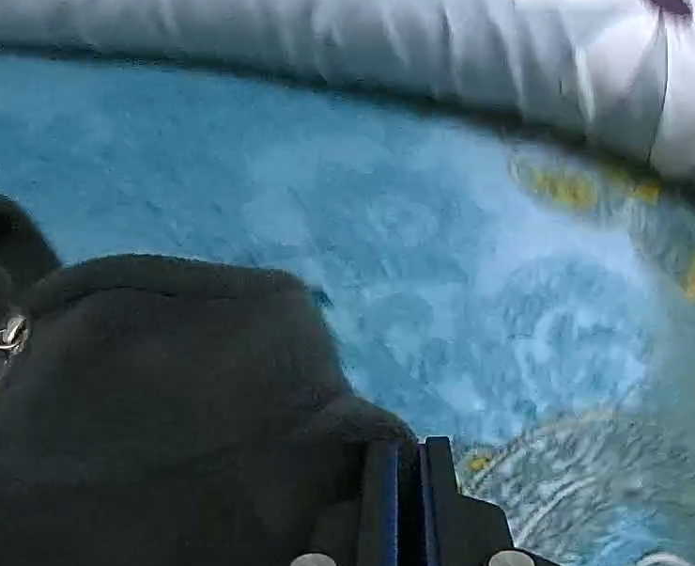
How far is the jacket at column 140, row 413 from where the picture was taken? [centimetres]

Approx. 15.3 centimetres.

For pixel column 205, row 478 and pixel column 330, row 37, whose distance to the camera is larger?

Pixel column 330, row 37.

depth from camera for pixel column 275, row 507
[centimetres]

Approx. 14.1 centimetres.

Report the depth value at pixel column 283, row 7. [centimetres]

Approx. 26.9 centimetres.

